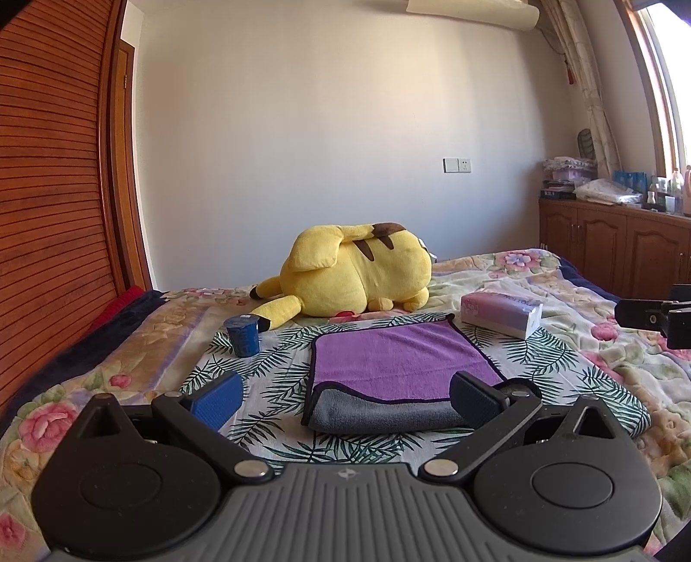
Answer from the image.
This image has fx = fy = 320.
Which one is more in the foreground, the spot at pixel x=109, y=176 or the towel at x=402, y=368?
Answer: the towel at x=402, y=368
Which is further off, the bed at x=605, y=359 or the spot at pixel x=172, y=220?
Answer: the spot at pixel x=172, y=220
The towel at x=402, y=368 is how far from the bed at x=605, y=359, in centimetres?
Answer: about 39.4 cm
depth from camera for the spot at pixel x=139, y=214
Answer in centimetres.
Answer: about 159.2 cm
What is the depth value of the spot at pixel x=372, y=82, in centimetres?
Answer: about 150.3 cm
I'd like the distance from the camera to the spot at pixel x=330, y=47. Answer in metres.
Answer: about 1.415 m
